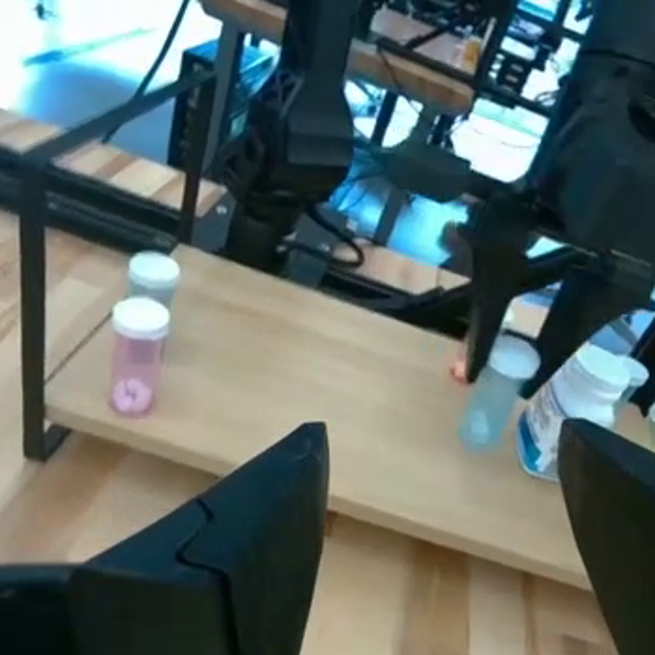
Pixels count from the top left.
Which way should a wrist camera swing, left or right, to re-center its view from the white cap at <139, 315> to the light-blue vial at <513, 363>?
right
Would the claim 'the white cap at <139, 315> sits to the left of the light-blue vial from the camera's view' be accurate?
yes
